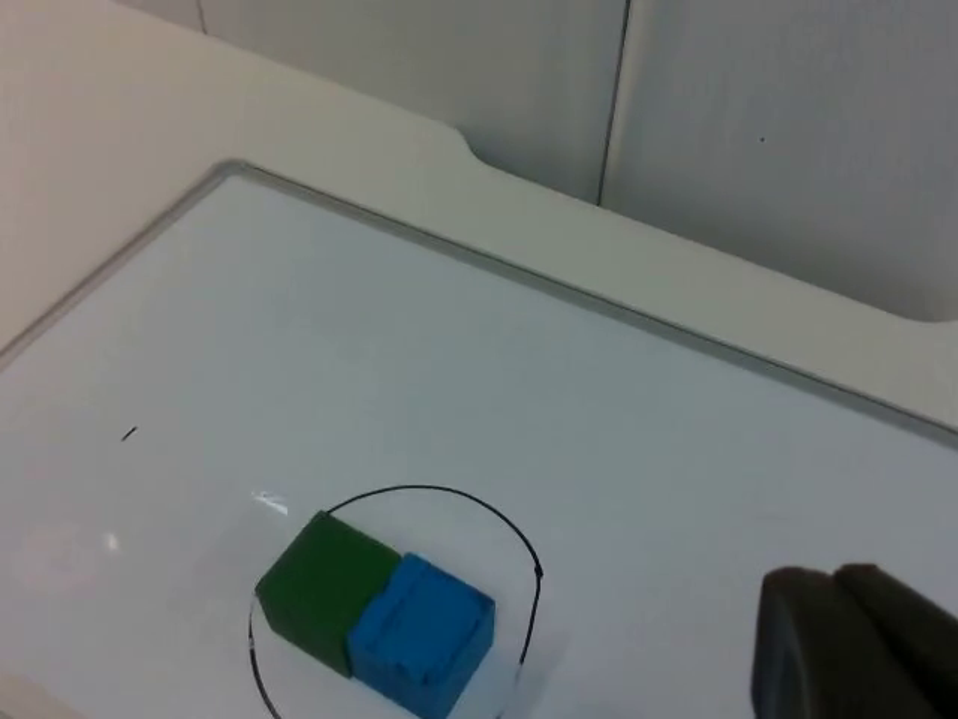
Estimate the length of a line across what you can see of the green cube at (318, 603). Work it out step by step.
True size ≈ 6.2 cm
Edge pixels: (296, 644), (357, 532)
Size in the image = √((357 − 296)² + (644 − 532)²) = 128 px
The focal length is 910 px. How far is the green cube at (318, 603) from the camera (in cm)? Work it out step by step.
Distance = focal length × true size / size in the image = 910 × 6.2 / 128 = 44.1 cm
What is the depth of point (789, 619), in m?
0.11
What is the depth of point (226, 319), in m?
0.60
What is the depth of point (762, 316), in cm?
61.5
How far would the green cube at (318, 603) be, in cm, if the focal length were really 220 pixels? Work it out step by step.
Distance = focal length × true size / size in the image = 220 × 6.2 / 128 = 10.7 cm
